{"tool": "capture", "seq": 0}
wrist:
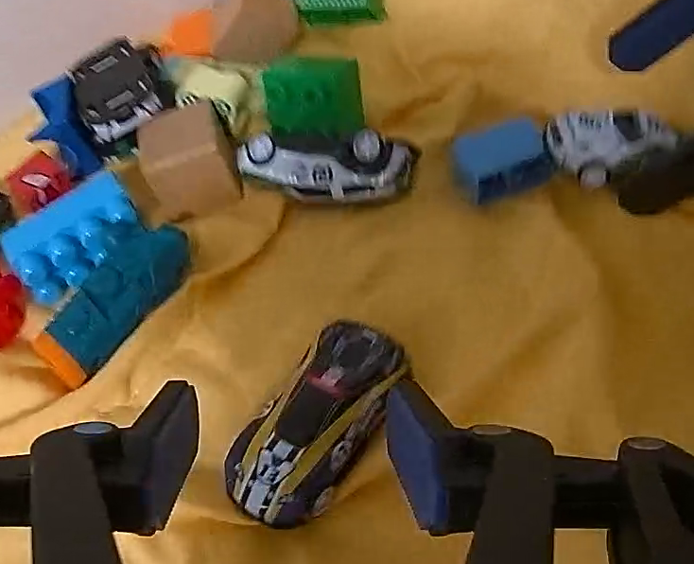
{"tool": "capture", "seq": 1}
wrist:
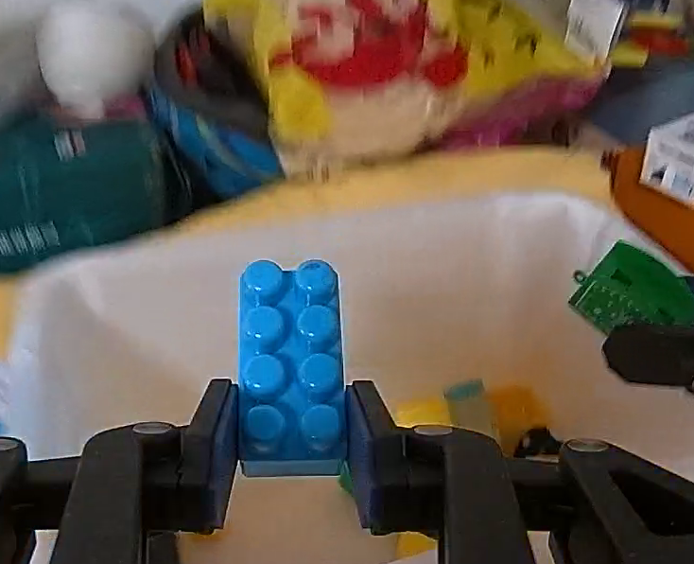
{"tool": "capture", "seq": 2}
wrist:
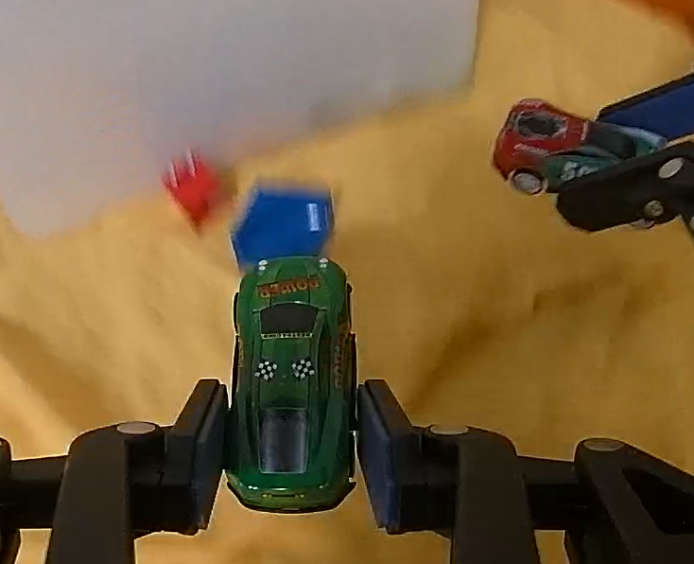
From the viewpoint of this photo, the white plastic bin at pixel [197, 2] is 24.6 cm away.
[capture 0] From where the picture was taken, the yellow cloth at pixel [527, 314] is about 21.0 cm away.
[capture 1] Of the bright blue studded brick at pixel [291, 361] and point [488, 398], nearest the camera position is the bright blue studded brick at pixel [291, 361].
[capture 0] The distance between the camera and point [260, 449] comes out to 18.3 cm.
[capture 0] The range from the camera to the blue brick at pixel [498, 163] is 23.3 cm.
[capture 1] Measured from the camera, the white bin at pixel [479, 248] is 34.0 cm away.
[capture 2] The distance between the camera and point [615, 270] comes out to 26.0 cm.
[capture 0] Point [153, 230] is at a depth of 23.1 cm.
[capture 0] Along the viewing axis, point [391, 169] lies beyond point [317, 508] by 4.9 cm.
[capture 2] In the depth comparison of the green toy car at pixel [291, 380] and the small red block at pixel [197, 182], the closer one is the green toy car.
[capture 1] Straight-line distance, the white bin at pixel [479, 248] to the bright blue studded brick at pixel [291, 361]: 21.1 cm.
